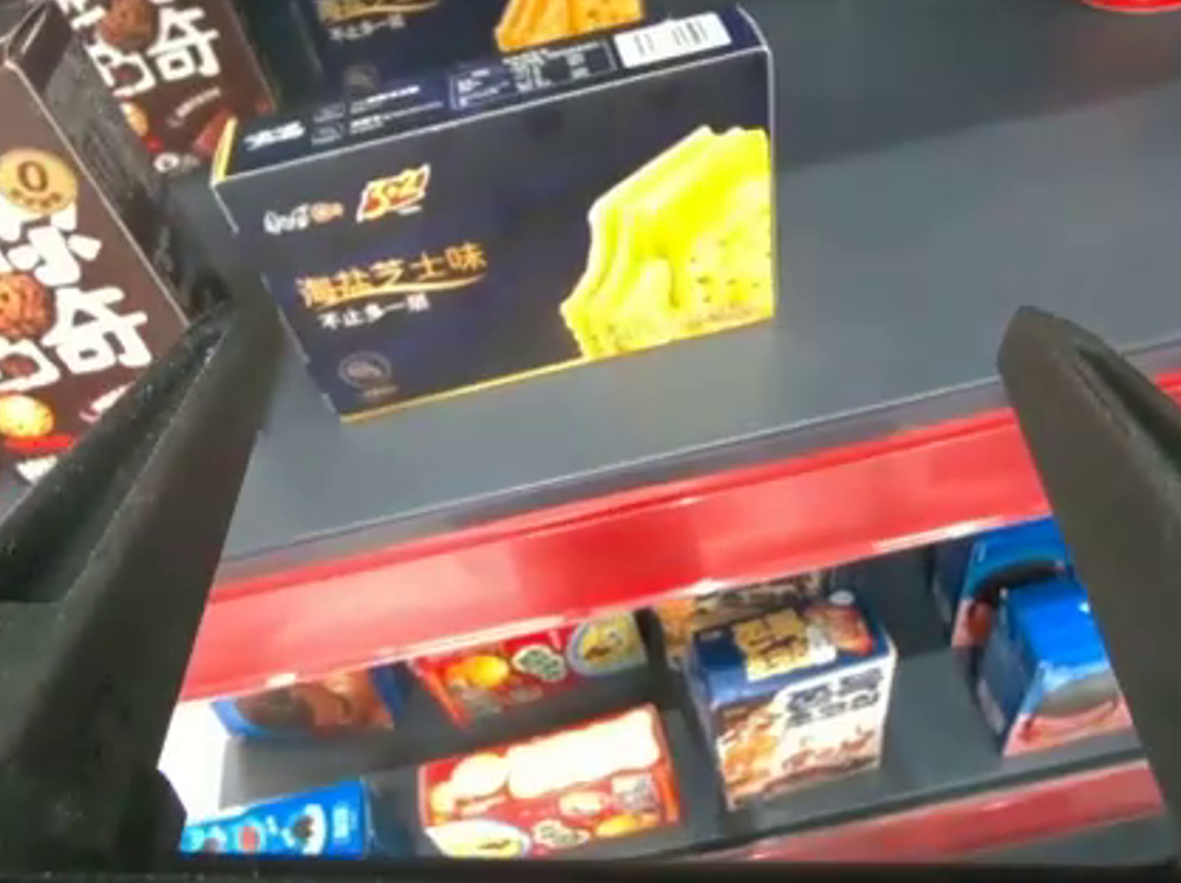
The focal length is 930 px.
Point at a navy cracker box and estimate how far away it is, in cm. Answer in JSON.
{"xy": [499, 219], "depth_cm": 28.3}
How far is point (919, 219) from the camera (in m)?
0.35
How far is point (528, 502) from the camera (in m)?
0.30
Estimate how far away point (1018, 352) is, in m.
0.12
